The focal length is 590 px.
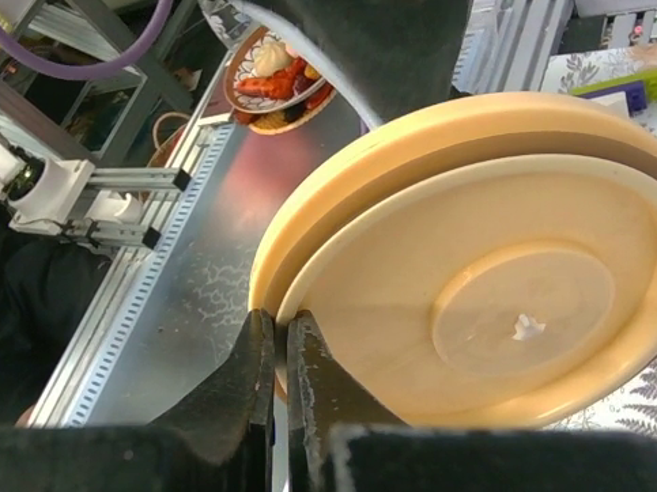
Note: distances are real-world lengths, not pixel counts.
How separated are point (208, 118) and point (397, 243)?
0.891 meters

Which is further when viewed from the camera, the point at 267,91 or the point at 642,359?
the point at 267,91

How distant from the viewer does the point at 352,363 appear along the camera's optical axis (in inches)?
6.23

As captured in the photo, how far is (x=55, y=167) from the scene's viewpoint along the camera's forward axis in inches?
40.37

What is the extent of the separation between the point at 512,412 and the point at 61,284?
95.6 cm

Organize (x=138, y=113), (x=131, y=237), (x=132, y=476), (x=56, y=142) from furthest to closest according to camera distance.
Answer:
(x=138, y=113) > (x=56, y=142) > (x=131, y=237) > (x=132, y=476)

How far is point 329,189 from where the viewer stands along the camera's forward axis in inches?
4.82

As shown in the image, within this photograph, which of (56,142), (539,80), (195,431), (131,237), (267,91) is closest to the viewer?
(195,431)

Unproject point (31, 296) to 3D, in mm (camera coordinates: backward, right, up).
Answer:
(-1006, -528, -90)

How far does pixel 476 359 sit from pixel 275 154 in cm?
71.1

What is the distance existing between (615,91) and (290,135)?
42.6 cm

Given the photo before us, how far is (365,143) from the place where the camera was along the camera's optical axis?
0.401 feet

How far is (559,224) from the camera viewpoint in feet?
0.461

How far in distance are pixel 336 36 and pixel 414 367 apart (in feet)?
0.293

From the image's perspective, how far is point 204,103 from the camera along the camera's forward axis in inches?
40.59

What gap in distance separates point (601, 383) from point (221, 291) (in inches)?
24.41

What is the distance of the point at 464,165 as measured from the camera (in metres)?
0.120

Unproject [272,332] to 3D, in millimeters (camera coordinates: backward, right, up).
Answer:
(-128, -12, -19)

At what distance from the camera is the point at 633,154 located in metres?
0.128

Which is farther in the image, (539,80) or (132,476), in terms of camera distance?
(539,80)

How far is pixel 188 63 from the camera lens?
257.2 centimetres

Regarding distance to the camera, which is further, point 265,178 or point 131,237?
point 131,237

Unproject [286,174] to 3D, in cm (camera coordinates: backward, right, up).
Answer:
(-81.0, -6.0, 9.8)
